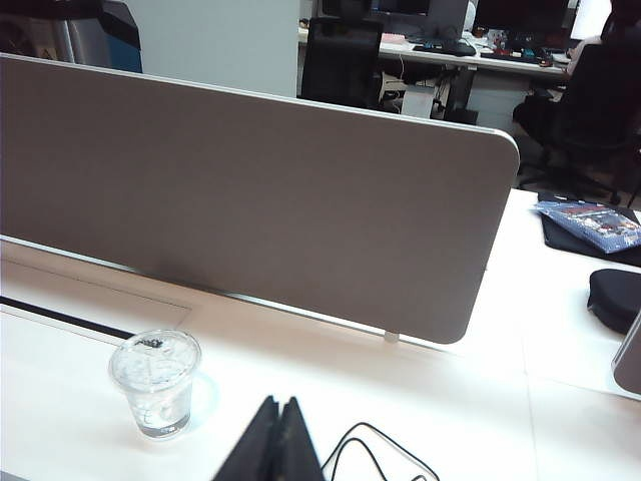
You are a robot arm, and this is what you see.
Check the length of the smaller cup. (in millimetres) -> 123
